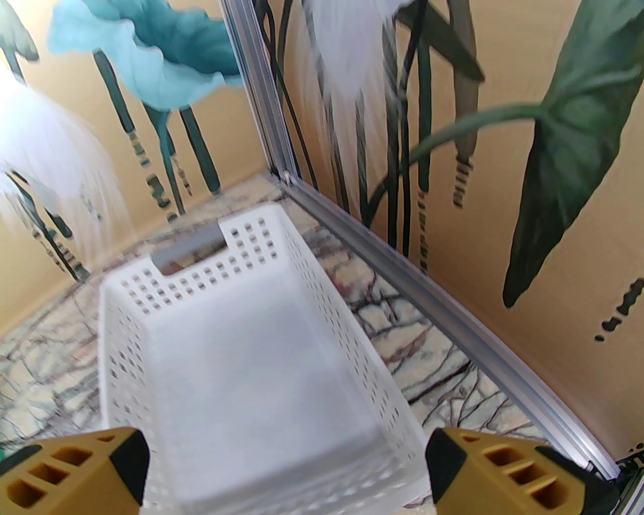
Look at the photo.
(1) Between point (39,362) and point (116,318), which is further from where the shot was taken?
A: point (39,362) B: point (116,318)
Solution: A
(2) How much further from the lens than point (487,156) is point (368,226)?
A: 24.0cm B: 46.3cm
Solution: A
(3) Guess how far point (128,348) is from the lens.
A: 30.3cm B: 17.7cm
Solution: A
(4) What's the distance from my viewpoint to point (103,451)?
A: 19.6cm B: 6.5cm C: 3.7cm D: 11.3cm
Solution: B
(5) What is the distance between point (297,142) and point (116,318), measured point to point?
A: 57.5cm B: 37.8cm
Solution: B
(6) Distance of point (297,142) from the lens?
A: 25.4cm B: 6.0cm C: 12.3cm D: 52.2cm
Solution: D
